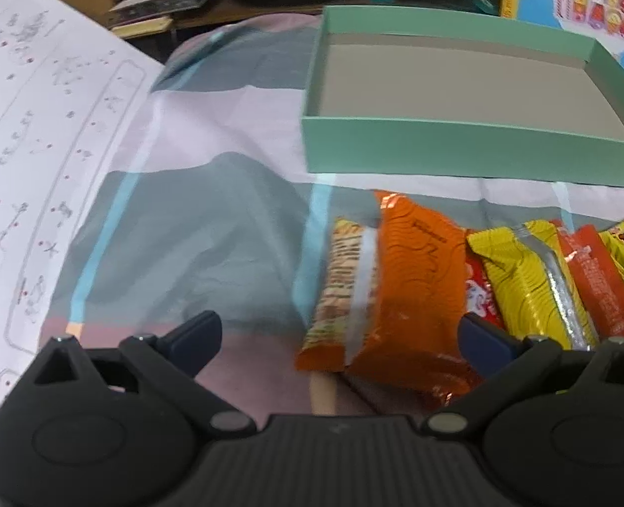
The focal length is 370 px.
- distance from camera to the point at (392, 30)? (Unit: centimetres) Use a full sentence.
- The distance between the lens and the point at (392, 30) is 39.4 cm.
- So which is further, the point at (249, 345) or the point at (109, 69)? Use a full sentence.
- Between the point at (109, 69) and the point at (249, 345), the one that lies farther from the camera is the point at (109, 69).
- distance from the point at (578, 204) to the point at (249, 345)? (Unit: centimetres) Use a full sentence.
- A straight line from the point at (578, 204) to the point at (249, 345) would be 29.3 cm long.
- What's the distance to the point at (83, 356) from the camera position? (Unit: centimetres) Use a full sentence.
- Looking through the camera, the point at (83, 356) is about 7.9 cm away.
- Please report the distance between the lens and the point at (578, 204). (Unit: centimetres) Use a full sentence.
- From the viewpoint of this photo, the point at (578, 204) is 26.3 cm away.
